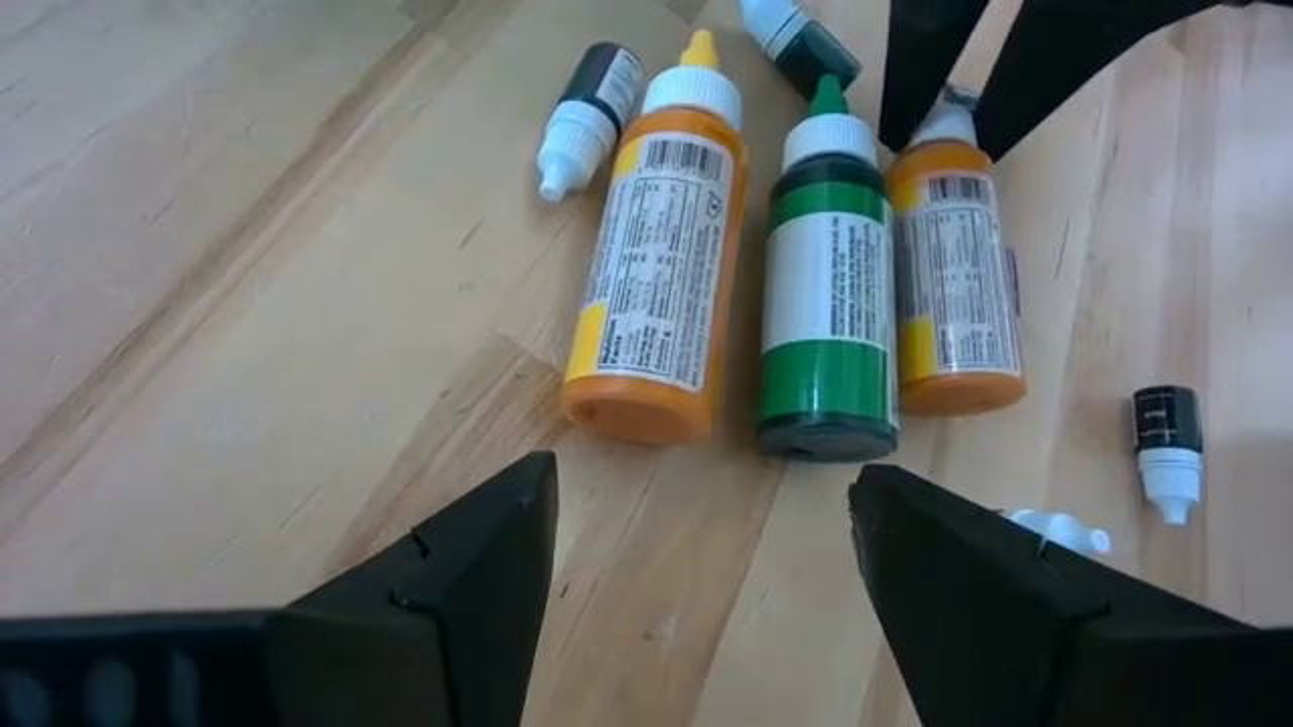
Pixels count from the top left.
> Would the orange-labelled bottle @ (639, 392) need a longer hook than the white cap @ (1168, 465) to pull it in to the camera?
no
> If a laser pointer held at the white cap @ (1168, 465) put its dot on the orange-labelled bottle @ (639, 392), in which direction across the image was it shining, right or left?
left
> If the orange-labelled bottle @ (639, 392) were moved to the other side of the white cap @ (1168, 465), which way would it travel in the picture, right or left?
right
